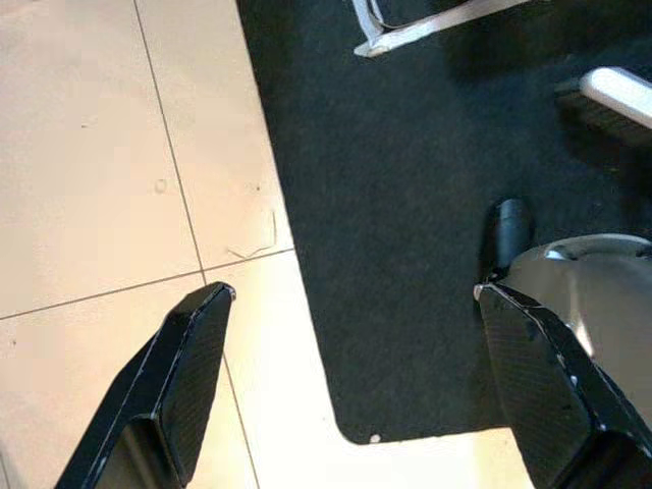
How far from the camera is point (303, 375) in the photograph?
0.732 metres

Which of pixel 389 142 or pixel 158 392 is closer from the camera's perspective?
pixel 158 392

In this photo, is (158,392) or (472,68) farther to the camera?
(472,68)

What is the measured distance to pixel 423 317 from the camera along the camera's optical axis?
686mm

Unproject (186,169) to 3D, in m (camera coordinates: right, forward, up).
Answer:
(-0.254, 0.740, 0.132)

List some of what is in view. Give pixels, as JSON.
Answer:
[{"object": "beige floor tiles", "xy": [112, 154]}]

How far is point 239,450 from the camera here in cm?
76.0

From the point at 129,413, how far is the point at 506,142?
68.1 centimetres

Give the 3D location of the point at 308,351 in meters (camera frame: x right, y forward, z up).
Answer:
(-0.037, 0.727, -0.190)

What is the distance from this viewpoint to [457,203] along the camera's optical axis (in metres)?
0.658

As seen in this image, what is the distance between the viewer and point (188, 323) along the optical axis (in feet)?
0.276

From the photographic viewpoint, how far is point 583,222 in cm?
63.3

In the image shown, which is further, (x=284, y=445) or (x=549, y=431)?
(x=284, y=445)

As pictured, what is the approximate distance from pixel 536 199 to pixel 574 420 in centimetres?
64.9

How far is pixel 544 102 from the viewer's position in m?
0.621

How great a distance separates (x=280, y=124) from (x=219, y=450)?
0.599 meters

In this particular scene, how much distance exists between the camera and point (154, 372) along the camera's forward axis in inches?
2.88

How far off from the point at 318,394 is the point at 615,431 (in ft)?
2.328
